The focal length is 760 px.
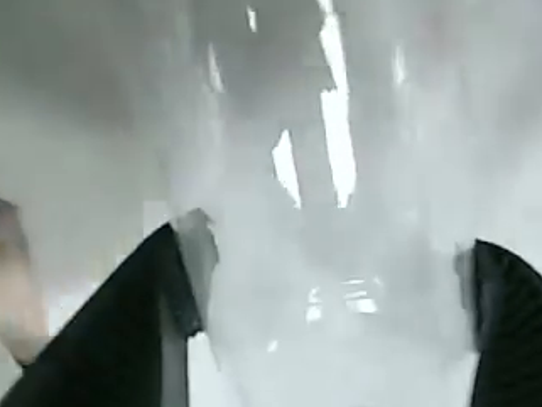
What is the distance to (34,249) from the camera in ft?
0.527

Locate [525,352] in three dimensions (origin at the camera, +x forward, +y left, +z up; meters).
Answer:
(0.102, -0.035, -0.020)

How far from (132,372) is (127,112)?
63 mm

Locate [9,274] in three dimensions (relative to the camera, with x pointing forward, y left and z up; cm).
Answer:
(16.3, 5.3, -1.4)

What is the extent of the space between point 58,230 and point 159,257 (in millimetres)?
40

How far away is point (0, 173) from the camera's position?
0.501 feet

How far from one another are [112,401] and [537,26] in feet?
0.332

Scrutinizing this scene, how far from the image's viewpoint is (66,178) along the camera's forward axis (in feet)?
0.505

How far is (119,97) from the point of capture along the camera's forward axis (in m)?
0.147

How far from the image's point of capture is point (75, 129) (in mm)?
150

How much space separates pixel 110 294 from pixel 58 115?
47 mm

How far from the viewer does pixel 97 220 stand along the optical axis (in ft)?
0.521

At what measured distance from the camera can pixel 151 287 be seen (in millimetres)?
119

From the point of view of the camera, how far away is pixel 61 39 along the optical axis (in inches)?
5.57

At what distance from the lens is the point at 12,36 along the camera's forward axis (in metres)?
0.140

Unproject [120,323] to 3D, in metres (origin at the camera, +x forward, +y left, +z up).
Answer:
(0.110, 0.021, -0.017)
